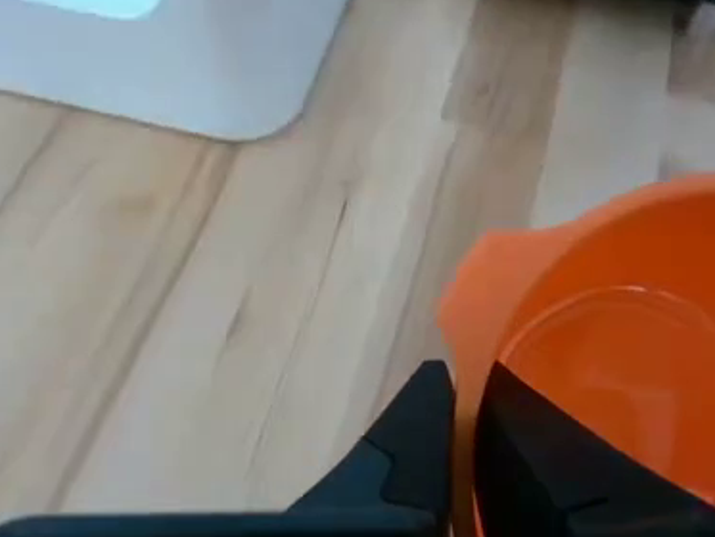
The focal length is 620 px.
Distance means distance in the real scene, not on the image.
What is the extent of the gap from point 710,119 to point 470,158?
104 millimetres

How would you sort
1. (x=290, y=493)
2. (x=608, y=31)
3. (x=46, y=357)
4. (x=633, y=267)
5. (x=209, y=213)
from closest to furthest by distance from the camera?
(x=633, y=267) → (x=290, y=493) → (x=46, y=357) → (x=209, y=213) → (x=608, y=31)

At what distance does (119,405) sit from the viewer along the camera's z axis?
197mm

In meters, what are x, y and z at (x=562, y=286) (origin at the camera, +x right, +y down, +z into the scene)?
(0.043, 0.004, 0.126)

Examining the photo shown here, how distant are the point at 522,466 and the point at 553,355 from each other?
0.208 ft

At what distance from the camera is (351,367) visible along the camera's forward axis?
201mm

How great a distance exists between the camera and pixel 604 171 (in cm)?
23.6

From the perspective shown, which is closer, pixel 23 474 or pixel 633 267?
pixel 633 267

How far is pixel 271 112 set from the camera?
238 mm

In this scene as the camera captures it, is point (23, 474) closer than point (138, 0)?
Yes

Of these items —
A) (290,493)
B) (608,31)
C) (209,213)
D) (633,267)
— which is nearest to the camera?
(633,267)

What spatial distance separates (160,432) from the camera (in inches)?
7.58

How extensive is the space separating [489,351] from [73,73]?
20.7 centimetres

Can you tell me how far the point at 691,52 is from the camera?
0.264 meters

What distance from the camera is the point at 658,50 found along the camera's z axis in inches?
10.41

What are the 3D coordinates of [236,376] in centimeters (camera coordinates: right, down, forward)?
(-3.8, 3.5, 20.1)

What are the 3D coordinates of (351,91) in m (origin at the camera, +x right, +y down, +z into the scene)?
(-0.002, -0.073, 0.258)

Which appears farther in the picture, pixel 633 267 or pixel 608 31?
pixel 608 31

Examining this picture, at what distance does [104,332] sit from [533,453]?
0.173 metres

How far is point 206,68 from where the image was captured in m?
0.212

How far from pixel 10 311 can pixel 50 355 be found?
23mm

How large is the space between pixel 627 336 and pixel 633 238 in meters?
0.025

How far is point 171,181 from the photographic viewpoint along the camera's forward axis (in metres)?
0.238
